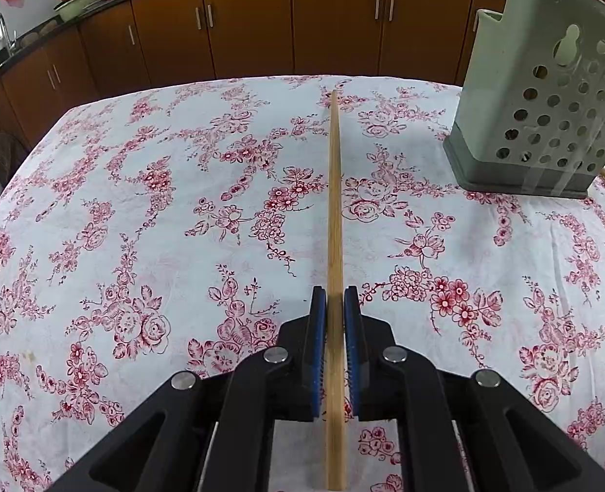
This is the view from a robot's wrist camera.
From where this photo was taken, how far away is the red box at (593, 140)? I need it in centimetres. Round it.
red box not visible

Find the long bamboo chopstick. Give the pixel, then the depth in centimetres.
(334, 197), 16cm

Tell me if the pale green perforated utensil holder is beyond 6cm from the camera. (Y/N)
Y

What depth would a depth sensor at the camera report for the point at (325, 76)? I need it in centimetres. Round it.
approx. 25cm

